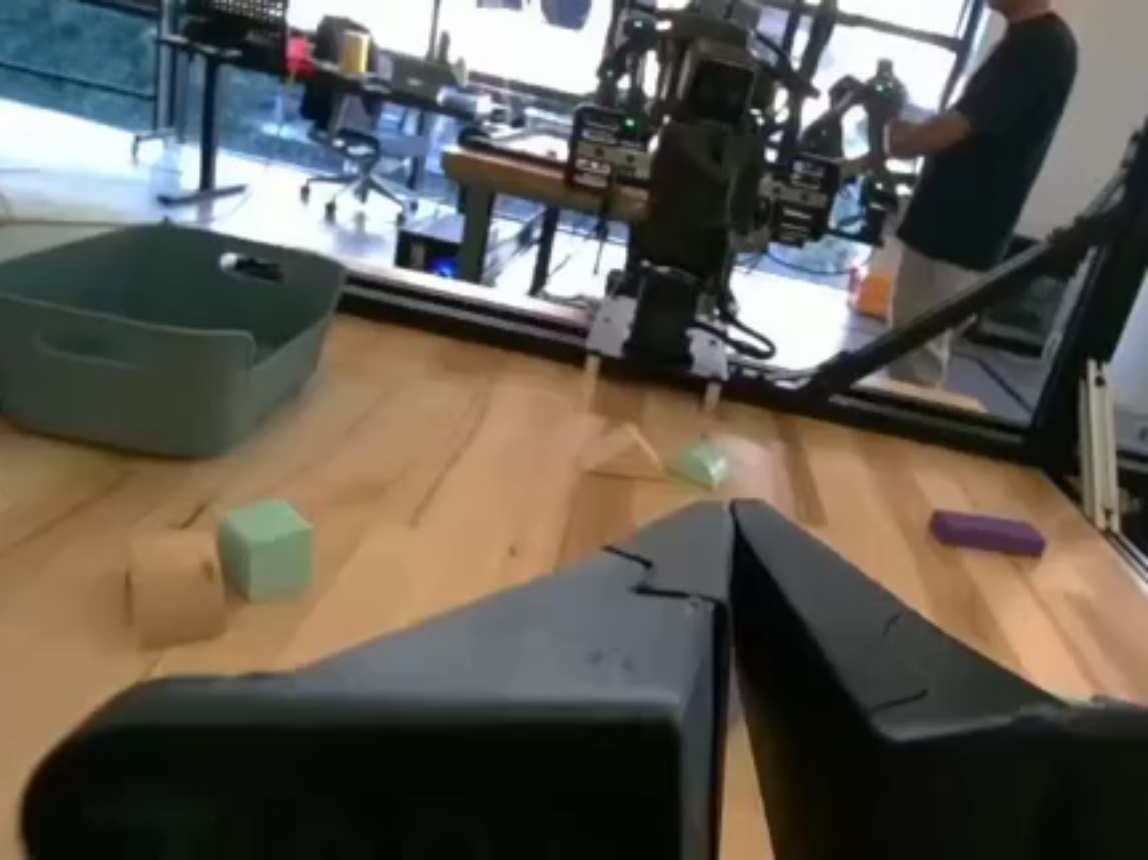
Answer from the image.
To grasp the teal cube at (267, 531), the gripper must open about 3.9 cm.
The teal bin at (99, 371) lies at roughly 43.2 cm from the camera.
The distance of the teal bin at (99, 371) from the teal cube at (267, 531) is about 14.5 cm.
The teal cube at (267, 531) has a depth from the camera of 37.3 cm.
